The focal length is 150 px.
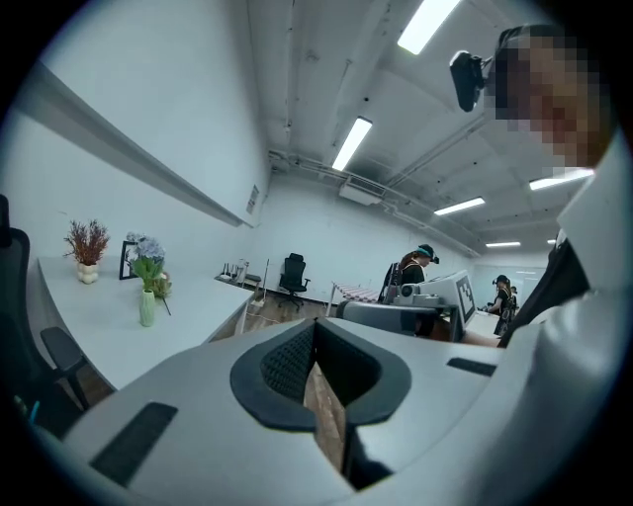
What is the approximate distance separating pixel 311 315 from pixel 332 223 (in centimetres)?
221.2

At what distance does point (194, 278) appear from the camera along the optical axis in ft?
3.015

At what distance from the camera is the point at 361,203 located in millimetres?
3669

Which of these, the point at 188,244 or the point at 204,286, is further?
the point at 188,244

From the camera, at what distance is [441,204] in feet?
11.413

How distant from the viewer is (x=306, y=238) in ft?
11.658

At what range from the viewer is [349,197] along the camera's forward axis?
354.4cm

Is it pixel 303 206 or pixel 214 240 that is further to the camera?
pixel 303 206

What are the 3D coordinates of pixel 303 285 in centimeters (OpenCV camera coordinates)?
(-26.5, 85.0, 345.6)

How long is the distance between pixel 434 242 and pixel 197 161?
595.6cm

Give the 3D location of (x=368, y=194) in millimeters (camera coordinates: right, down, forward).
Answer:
(1222, -1249, 3146)

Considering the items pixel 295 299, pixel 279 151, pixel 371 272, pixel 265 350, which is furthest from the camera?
pixel 371 272

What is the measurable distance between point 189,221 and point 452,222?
640.6 centimetres

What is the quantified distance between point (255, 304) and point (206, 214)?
71.79 inches

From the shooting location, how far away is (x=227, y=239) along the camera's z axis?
2.488 meters

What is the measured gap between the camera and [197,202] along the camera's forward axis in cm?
140.2

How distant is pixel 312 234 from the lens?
358.2 centimetres

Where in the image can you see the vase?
(147, 307)
